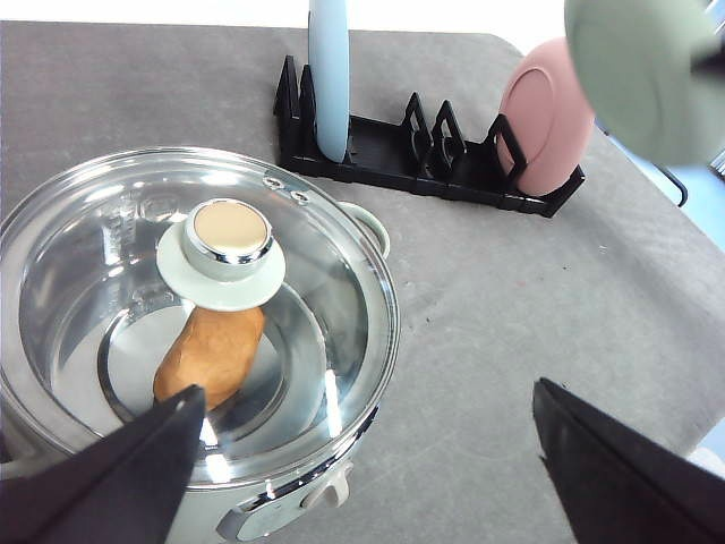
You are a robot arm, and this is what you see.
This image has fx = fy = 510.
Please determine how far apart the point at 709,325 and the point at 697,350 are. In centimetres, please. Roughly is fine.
Around 7 centimetres.
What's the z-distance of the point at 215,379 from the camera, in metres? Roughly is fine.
Depth: 0.33 metres.
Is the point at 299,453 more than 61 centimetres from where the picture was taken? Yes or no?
No
